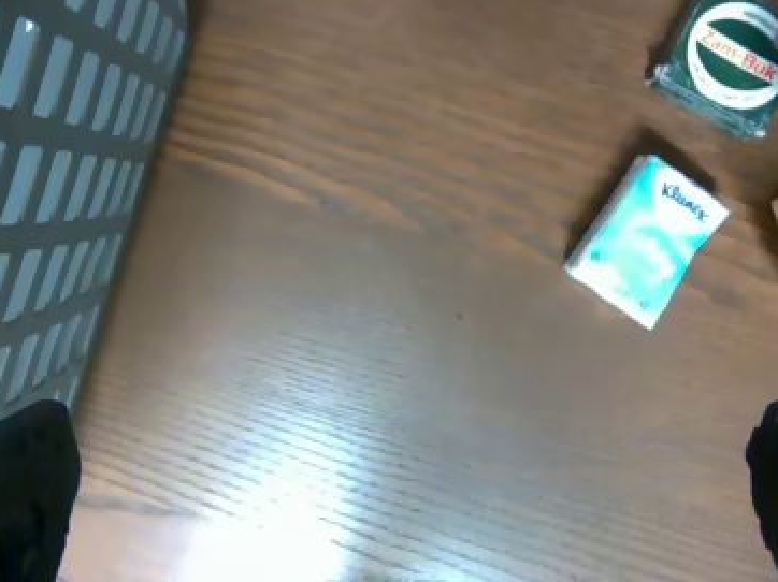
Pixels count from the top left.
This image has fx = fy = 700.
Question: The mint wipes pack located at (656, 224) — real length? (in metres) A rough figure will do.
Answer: 0.07 m.

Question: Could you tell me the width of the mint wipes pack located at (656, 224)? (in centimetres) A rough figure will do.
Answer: 5 cm.

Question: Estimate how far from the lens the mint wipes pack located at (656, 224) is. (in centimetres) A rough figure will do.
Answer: 35 cm.

